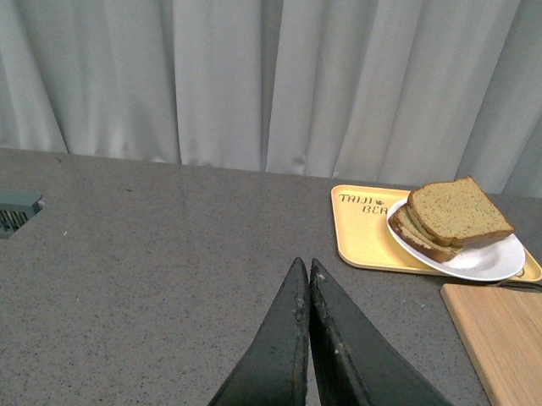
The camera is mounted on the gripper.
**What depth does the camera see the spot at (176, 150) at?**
73.4 centimeters

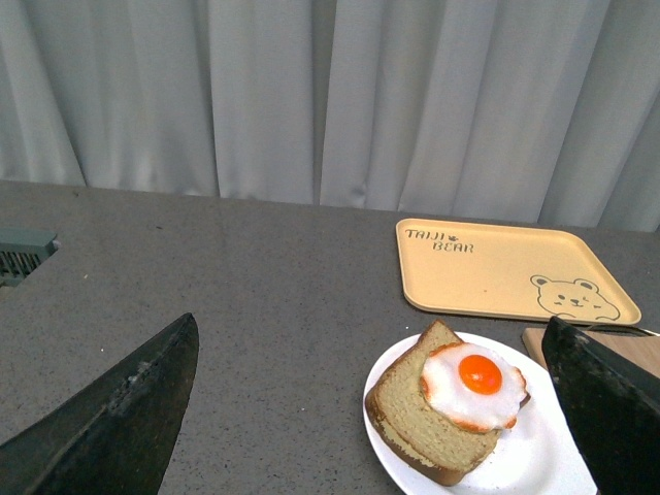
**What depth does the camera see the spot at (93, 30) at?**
62.5 centimeters

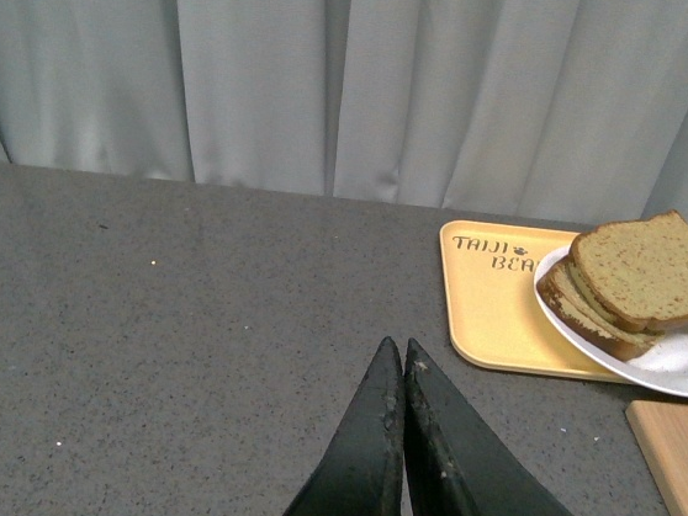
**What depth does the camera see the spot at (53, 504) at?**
30.7 centimeters

